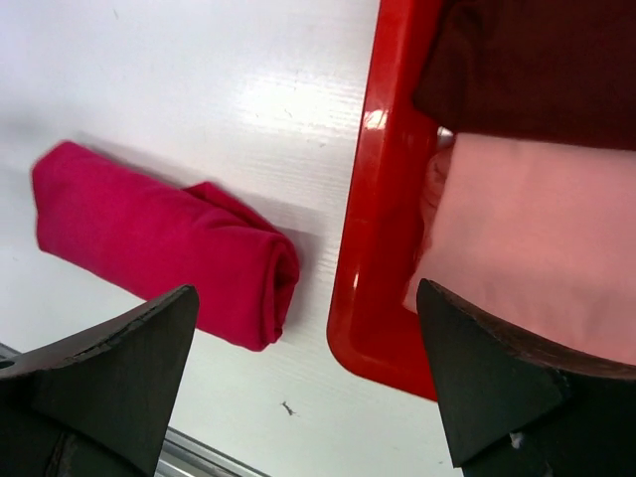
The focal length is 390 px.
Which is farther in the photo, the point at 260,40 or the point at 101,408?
the point at 260,40

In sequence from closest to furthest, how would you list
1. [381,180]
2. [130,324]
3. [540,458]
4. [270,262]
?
[540,458]
[130,324]
[381,180]
[270,262]

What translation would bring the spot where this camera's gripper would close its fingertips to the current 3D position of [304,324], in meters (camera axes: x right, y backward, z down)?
(-0.006, -0.128, 0.039)

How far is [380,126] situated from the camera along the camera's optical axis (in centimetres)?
15.5

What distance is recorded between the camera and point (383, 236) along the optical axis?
0.175m

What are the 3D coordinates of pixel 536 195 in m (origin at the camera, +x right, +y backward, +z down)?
(0.092, -0.166, -0.020)

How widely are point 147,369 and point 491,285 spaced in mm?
144

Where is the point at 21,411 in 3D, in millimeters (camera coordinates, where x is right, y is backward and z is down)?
(-48, -63, 28)

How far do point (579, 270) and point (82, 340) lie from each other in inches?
7.10

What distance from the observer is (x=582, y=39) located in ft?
0.475

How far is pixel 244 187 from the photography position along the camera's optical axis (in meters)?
0.271

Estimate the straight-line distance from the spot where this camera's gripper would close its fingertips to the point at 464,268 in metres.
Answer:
0.079

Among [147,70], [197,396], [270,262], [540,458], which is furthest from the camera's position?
[197,396]

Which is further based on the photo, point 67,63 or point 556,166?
point 67,63

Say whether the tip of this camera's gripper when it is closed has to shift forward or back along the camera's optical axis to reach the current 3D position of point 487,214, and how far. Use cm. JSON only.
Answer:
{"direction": "forward", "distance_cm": 2.5}

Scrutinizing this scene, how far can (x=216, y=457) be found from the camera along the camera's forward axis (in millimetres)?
337

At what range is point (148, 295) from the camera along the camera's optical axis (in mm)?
272

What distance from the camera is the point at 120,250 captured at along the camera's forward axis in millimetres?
267

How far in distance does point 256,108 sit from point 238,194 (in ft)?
0.194

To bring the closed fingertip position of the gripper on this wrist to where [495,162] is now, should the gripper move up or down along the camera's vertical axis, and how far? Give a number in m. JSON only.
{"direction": "up", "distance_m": 0.054}

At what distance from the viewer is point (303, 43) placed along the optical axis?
236 mm

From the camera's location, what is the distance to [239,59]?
25.3 cm

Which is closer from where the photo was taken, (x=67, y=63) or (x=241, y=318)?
(x=241, y=318)

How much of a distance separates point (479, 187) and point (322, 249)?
0.114m

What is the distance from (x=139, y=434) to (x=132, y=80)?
0.867ft

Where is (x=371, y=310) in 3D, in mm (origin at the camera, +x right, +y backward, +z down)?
(24, -188, 33)

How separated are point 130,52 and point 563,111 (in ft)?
0.915
